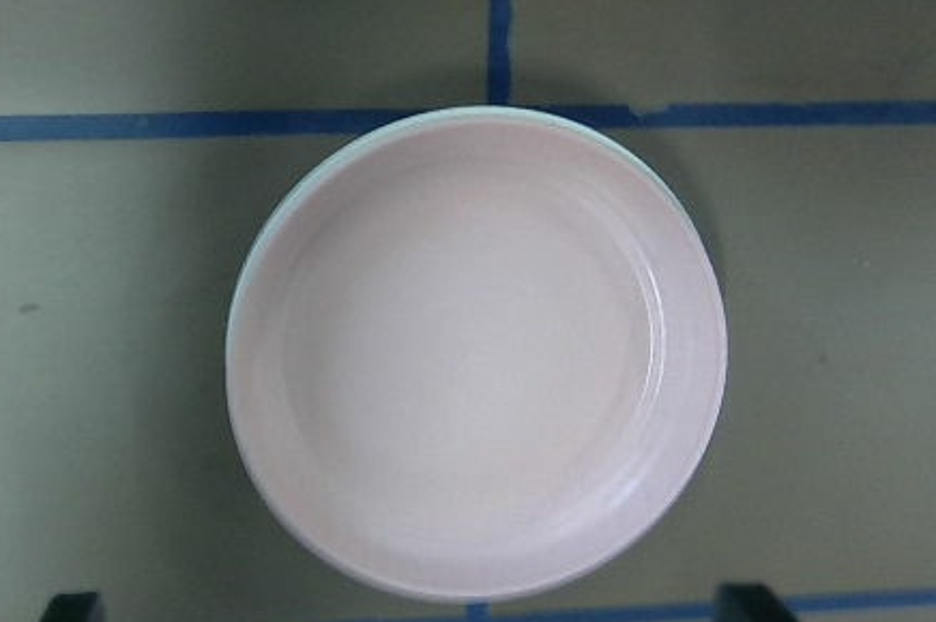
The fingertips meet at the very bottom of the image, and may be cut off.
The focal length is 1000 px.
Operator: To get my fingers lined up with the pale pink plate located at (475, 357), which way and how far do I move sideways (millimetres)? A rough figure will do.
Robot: 49 to the right
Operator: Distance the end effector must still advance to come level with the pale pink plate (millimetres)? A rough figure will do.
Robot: 263
